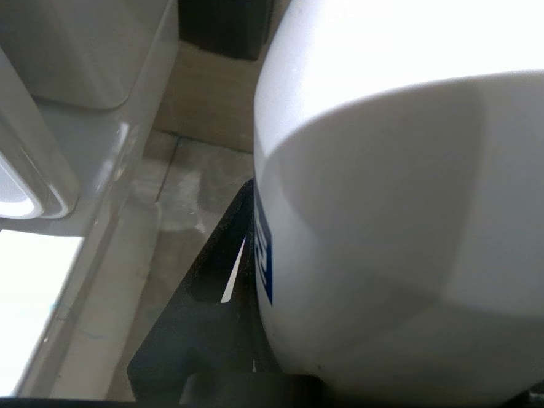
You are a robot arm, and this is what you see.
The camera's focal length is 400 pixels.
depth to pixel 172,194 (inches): 29.4
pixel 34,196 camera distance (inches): 8.6
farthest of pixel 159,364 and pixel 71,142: pixel 71,142
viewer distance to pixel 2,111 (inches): 6.7
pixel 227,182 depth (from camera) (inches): 30.4
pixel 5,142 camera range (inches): 7.2
